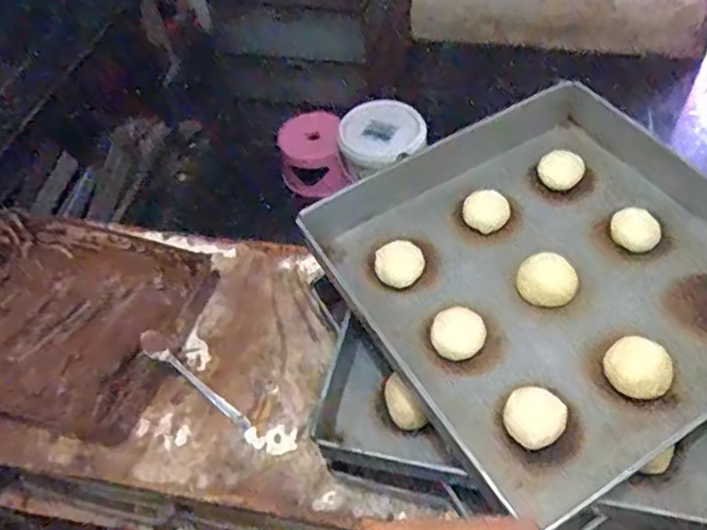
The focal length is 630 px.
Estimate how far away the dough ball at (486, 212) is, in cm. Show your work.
Opposite edges: (461, 212), (512, 212)
Real size ≈ 6.0 cm
Size in pixels = 512 - 461 = 51 px
Depth = focal length · real size / size in pixels = 630 · 6.0 / 51 = 74.1 cm
